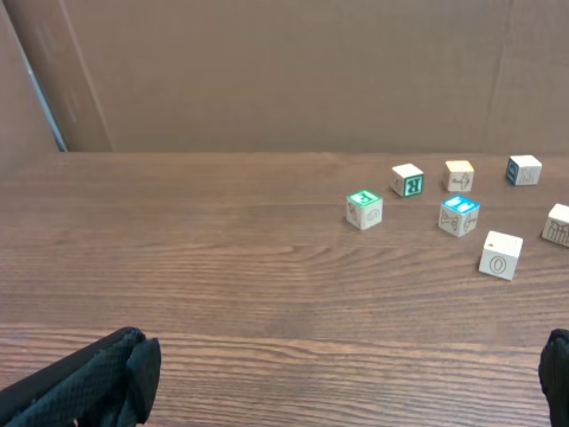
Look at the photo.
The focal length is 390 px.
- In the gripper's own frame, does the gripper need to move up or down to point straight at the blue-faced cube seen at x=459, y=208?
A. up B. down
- B
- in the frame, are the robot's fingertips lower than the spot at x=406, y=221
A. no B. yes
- B
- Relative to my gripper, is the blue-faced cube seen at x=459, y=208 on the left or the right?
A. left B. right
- B
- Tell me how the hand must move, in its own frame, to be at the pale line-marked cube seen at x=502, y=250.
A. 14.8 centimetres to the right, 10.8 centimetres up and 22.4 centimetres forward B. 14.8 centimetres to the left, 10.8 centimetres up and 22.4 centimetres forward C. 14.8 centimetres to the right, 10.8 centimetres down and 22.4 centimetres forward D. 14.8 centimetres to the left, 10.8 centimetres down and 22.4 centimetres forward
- C
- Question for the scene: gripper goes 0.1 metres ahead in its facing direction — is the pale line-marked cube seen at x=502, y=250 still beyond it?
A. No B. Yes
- B
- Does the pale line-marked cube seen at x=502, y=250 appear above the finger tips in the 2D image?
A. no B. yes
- B
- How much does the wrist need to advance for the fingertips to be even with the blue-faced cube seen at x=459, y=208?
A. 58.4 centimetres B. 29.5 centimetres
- B
